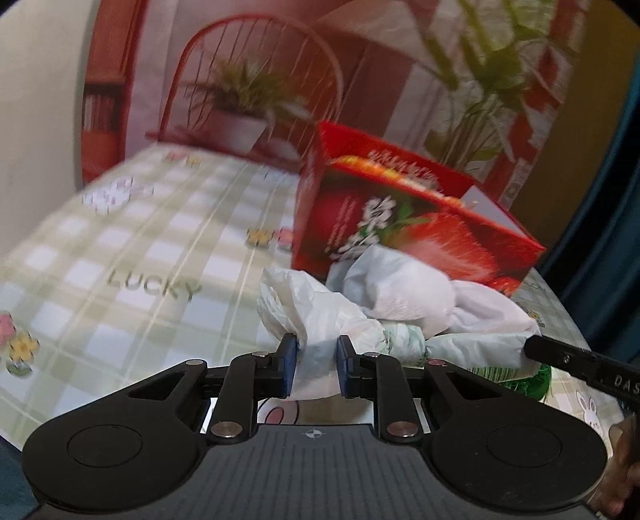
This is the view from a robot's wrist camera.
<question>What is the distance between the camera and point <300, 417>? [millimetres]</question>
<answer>189 mm, roughly.</answer>
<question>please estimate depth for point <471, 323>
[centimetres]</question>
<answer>About 26 cm from the camera.</answer>
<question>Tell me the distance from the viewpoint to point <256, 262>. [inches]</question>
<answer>It's roughly 12 in from the lens.</answer>
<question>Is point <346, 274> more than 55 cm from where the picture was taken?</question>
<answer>no</answer>
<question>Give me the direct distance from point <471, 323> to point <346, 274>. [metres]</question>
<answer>That's roughly 0.13 m.</answer>
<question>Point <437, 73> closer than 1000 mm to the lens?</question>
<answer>yes</answer>
